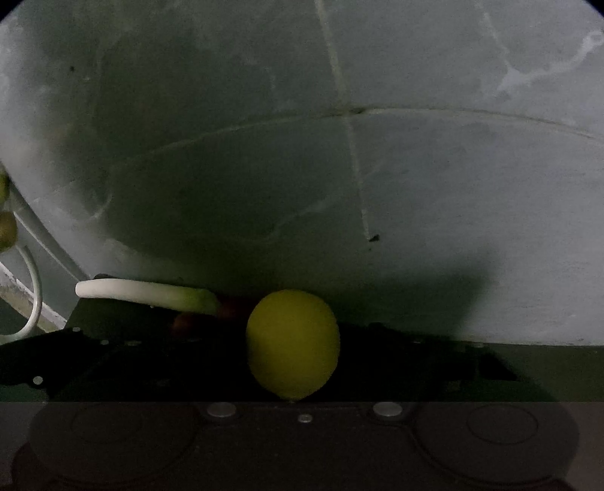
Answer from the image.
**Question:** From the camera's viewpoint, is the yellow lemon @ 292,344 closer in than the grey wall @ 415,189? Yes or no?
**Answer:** no

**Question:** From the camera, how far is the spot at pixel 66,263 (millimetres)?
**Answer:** Looks like 369 millimetres.

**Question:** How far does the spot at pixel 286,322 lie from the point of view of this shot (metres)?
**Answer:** Roughly 0.138 metres.

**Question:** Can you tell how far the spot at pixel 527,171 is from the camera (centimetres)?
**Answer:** Somewhere near 6.8 centimetres.

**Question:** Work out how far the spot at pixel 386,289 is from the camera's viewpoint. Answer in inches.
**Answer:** The camera is 5.7 inches from the spot at pixel 386,289.

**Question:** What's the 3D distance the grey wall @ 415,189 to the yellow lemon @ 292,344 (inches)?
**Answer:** Looks like 3.6 inches.

